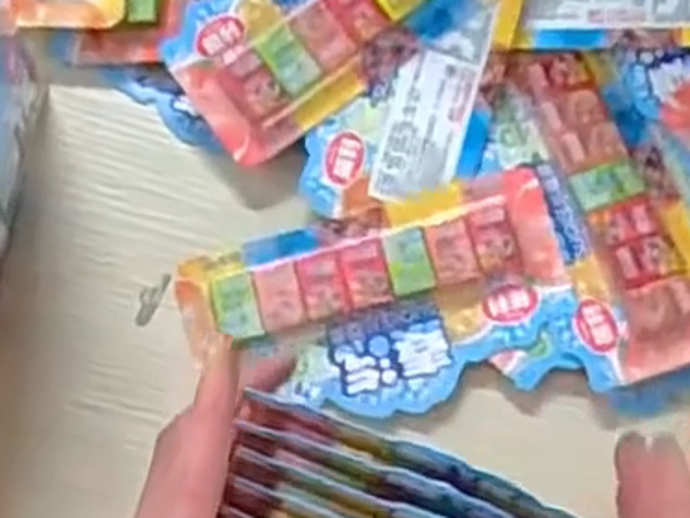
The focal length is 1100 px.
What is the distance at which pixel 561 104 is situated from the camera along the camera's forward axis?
1.436ft

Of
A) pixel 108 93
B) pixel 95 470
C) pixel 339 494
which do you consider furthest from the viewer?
pixel 108 93

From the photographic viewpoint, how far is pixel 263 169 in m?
0.431

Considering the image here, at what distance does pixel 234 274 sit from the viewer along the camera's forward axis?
1.374 feet

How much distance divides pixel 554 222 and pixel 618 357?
2.30 inches

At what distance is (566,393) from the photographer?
41.2 centimetres

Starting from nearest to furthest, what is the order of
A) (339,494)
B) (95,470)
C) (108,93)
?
(339,494) → (95,470) → (108,93)

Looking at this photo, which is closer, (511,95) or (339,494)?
(339,494)

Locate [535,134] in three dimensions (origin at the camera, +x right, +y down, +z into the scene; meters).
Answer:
(0.076, -0.050, 0.440)

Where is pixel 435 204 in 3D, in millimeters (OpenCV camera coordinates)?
(35, -21, 428)

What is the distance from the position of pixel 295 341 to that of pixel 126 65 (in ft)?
0.447

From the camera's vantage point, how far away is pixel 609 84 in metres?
0.438

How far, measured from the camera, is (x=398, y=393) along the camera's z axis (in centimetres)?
40.9

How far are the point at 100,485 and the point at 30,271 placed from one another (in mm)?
89

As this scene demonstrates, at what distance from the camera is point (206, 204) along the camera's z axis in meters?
0.451

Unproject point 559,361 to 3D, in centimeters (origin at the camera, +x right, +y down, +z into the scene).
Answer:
(8.0, 3.9, 41.0)

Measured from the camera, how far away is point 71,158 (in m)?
0.442

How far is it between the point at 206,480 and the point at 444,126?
18.1cm

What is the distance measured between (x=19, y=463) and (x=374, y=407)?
134 millimetres

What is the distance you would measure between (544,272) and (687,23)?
116mm

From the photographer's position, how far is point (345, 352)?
0.415 metres

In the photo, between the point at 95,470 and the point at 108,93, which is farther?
the point at 108,93
